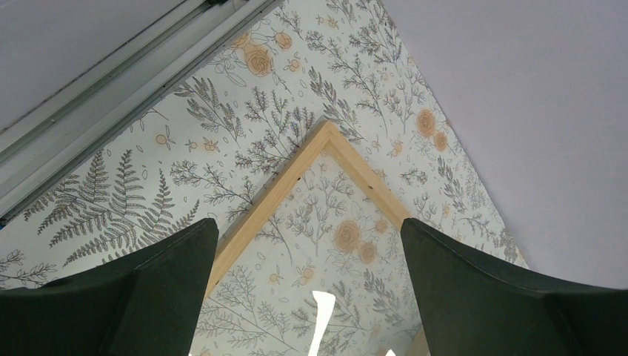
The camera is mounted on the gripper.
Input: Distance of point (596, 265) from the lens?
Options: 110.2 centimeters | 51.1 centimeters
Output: 51.1 centimeters
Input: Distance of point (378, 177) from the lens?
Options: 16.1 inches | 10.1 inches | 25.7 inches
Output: 16.1 inches
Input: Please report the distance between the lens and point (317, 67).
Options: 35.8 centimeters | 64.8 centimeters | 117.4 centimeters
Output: 35.8 centimeters
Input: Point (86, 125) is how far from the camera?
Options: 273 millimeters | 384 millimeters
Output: 273 millimeters
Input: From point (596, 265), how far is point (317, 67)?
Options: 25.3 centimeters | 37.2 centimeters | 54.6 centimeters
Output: 54.6 centimeters
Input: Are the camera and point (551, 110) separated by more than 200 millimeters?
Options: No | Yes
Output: Yes
